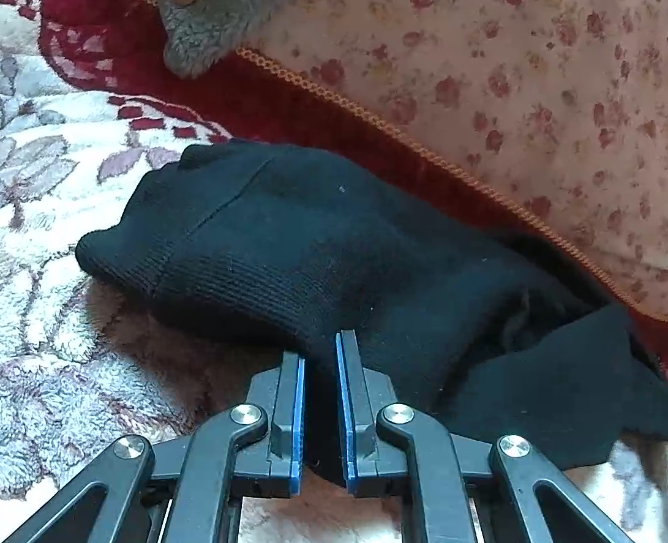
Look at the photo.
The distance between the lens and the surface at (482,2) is 11.6 in.
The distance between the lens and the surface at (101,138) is 9.1 in.
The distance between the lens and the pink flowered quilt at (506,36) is 12.0 in.
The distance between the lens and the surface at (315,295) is 5.2 in.
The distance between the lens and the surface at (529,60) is 12.3 in.
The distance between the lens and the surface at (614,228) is 14.5 in.
